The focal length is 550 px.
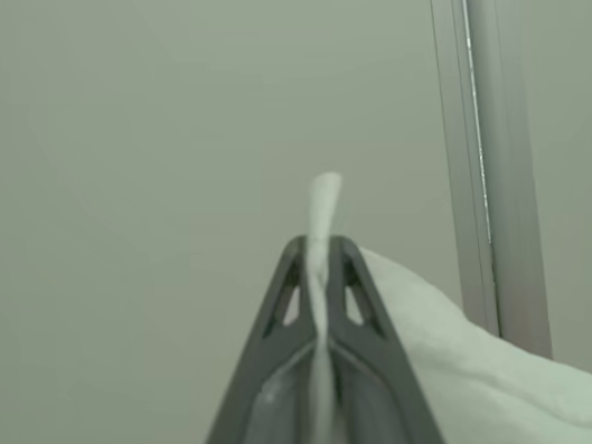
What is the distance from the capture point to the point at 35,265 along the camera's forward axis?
1.316 ft

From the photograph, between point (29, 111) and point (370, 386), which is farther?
point (29, 111)

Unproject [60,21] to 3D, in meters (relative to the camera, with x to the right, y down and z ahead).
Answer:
(-0.171, -0.147, 0.408)

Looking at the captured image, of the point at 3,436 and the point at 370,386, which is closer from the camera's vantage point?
the point at 370,386

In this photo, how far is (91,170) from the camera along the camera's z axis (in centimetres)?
40.8

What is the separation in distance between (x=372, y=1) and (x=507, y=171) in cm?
18.1

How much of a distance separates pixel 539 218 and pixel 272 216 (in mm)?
228

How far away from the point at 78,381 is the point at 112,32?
25.7 cm

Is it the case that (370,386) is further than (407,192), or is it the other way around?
(407,192)

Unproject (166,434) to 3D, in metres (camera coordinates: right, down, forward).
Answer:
(-0.094, 0.157, 0.413)

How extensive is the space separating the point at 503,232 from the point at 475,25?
0.18 m

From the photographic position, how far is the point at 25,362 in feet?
1.31

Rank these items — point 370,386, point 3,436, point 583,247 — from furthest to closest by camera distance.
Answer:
point 583,247, point 3,436, point 370,386

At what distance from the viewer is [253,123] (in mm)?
426

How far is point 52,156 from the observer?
40.4 cm

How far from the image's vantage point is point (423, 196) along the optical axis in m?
0.44

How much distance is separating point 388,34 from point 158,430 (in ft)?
1.17

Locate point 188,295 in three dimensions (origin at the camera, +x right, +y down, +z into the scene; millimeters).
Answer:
(-78, 55, 417)

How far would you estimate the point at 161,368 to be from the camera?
1.359 ft

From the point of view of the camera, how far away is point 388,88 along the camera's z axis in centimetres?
44.1

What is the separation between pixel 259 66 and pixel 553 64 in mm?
256

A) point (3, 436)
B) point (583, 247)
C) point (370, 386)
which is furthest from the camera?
point (583, 247)

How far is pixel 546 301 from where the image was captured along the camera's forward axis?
1.490ft
